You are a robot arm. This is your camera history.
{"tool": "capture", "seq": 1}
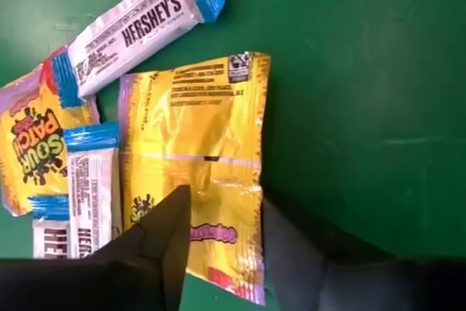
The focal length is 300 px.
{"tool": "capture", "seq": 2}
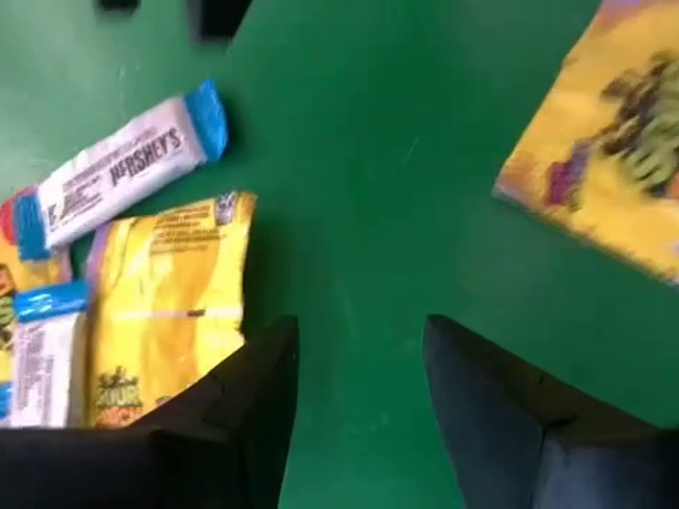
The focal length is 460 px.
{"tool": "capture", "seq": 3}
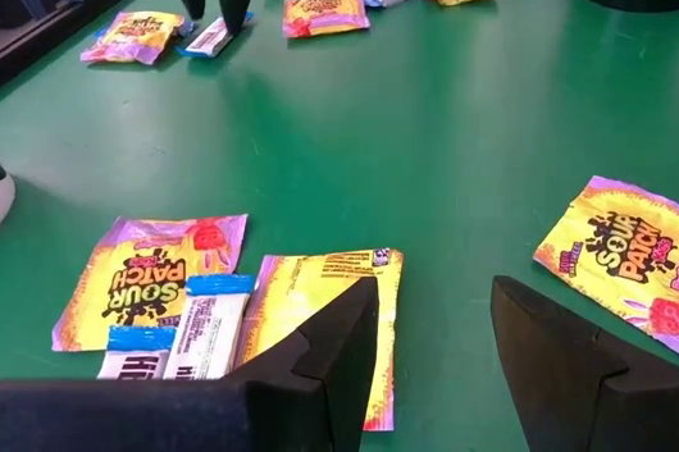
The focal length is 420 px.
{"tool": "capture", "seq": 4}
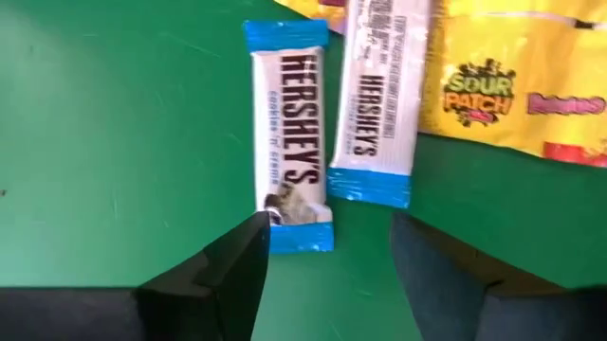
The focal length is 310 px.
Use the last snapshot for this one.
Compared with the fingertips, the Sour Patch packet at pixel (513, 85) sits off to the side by 6.8 centimetres right.
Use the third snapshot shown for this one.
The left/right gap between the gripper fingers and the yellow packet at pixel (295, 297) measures 6.0 centimetres left.
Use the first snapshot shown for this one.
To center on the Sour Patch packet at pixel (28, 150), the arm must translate left.
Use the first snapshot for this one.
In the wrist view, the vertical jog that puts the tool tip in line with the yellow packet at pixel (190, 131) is 2.6 centimetres up.
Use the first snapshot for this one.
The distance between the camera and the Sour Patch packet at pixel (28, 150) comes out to 15.0 centimetres.
